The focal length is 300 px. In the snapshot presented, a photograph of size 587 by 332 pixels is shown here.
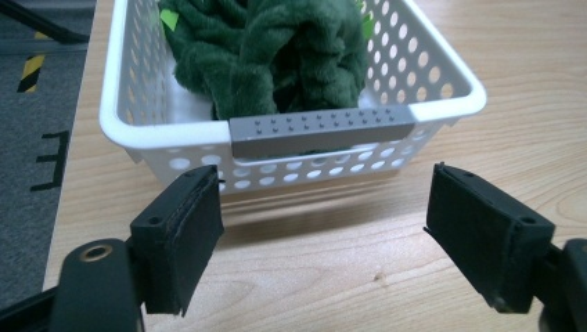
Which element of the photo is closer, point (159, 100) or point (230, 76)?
point (230, 76)

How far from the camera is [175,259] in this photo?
67mm

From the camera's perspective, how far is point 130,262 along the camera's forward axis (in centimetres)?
6.4

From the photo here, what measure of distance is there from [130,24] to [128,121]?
0.210 ft

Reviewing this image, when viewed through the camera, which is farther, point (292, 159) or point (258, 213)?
point (258, 213)

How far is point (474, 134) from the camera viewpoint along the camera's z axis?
23.8 centimetres

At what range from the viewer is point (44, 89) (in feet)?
3.18

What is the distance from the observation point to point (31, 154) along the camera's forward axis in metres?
0.84

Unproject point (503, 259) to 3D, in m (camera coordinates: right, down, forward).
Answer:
(0.049, 0.022, 0.069)

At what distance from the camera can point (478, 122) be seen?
24.7 cm

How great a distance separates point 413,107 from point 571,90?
264 millimetres

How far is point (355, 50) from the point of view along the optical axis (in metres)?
0.20

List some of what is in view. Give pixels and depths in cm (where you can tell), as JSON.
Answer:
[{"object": "dark green plush cloth", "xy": [277, 56]}, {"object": "white perforated plastic basket", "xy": [125, 89], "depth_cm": 12.9}]

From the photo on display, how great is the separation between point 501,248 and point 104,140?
0.713 ft

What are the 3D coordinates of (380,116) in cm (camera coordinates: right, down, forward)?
(3.7, -2.1, 12.8)

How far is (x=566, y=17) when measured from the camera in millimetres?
369

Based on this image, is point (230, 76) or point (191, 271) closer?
point (191, 271)

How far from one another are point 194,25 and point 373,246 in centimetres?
20.3
